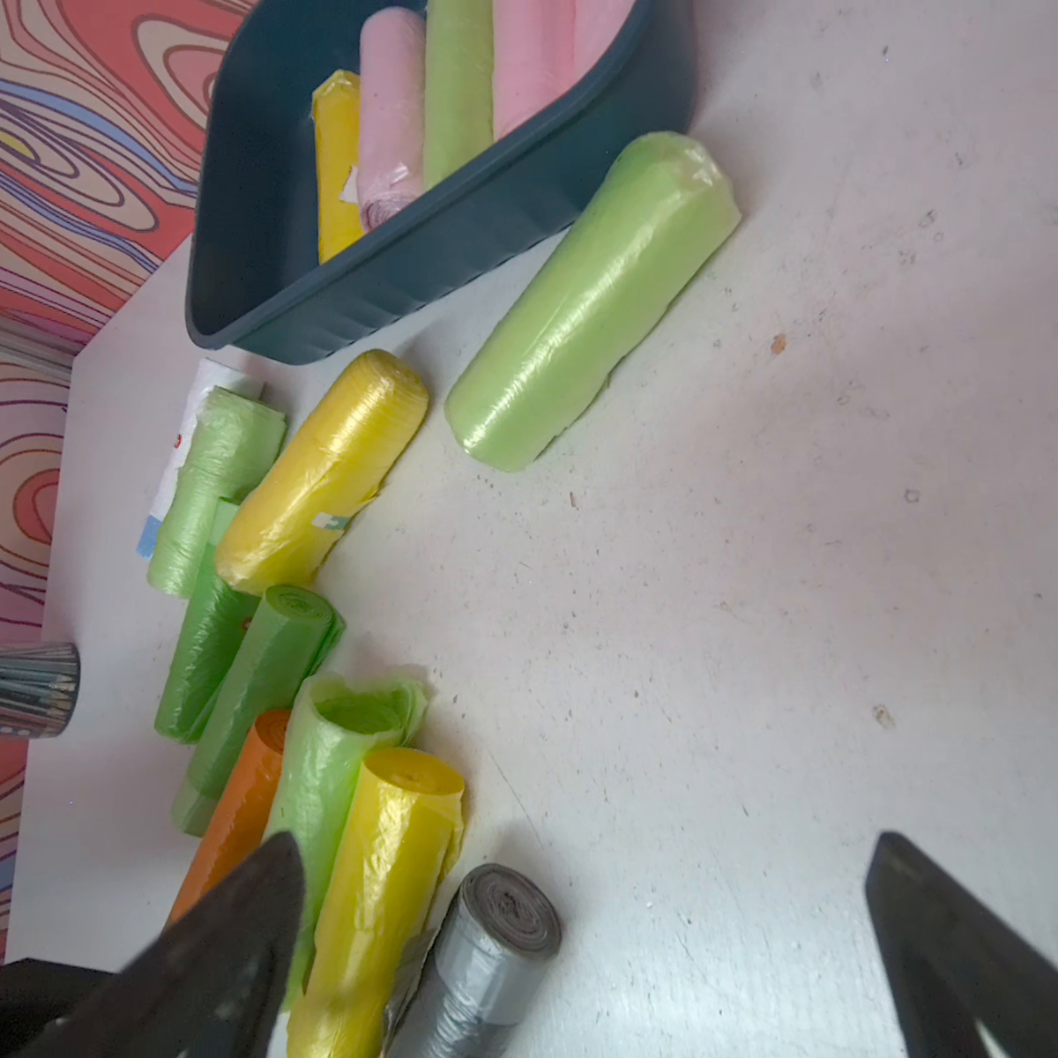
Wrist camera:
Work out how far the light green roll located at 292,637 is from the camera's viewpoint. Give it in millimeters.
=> around 344 mm
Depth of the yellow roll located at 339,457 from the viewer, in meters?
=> around 0.333 m
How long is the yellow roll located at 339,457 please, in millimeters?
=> around 162 mm
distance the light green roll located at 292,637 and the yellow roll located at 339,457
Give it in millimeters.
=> around 102 mm
